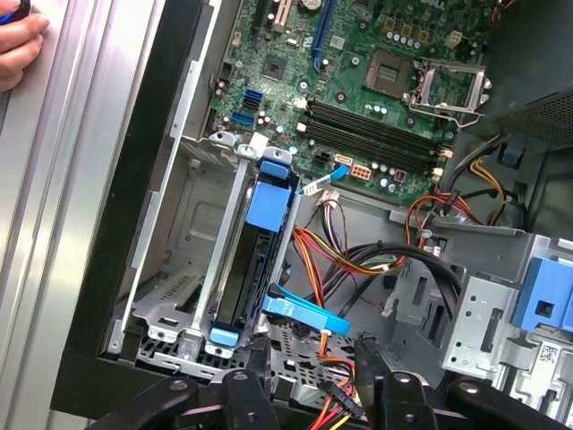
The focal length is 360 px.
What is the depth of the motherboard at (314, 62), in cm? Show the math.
Actual size ≈ 24.3 cm
Endpoints: (231, 37), (467, 109)
Size in the image = √((467 − 231)² + (109 − 37)²) = 247 px
Depth = focal length × actual size / size in the image = 360 × 24.3 / 247 = 35.4 cm
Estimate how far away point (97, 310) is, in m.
0.195
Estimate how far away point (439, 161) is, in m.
0.348
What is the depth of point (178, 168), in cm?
32.1
